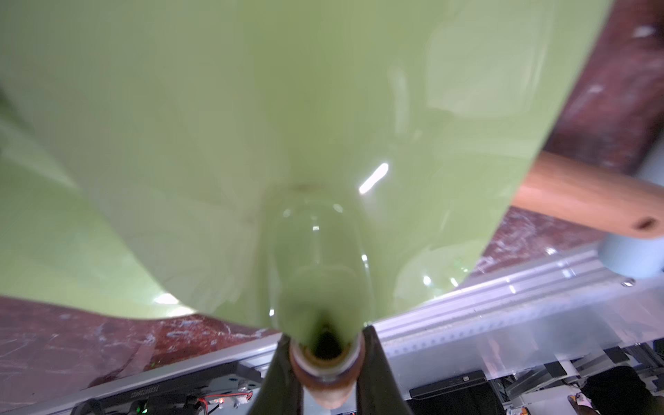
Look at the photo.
In this picture, how far from the camera is the point at (547, 278) (millimetres)?
196
Can you tell how far the point at (540, 270) is from the camera (millimetres)?
184
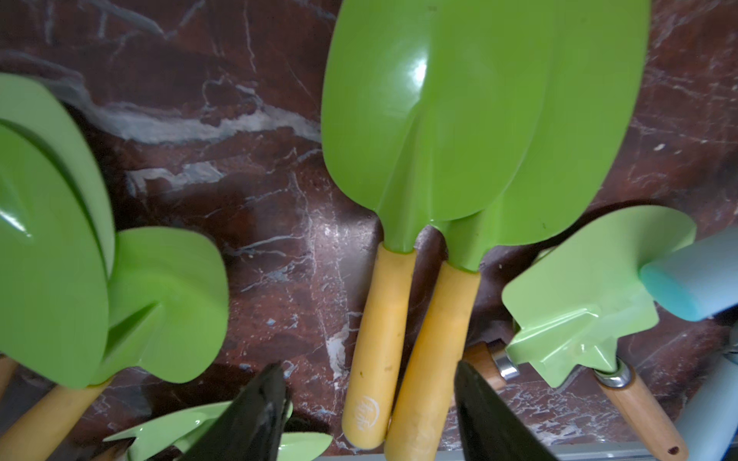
In this picture, how far from the camera is the point at (388, 279) (millimetres)?
111
Can you tell how far the point at (460, 211) is from the camera (millimetres)?
106
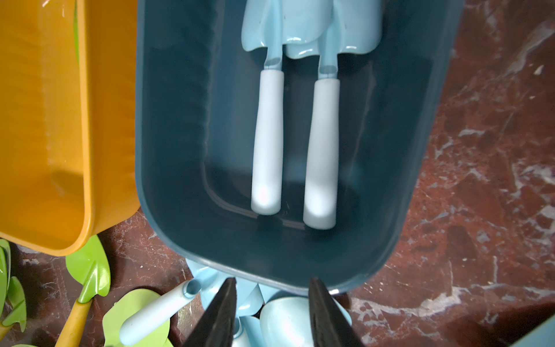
In this picture, how far from the camera is the point at (160, 321) (millimetres)?
196
Can you tell how far the point at (340, 178) is from the camera (millimetres)?
162
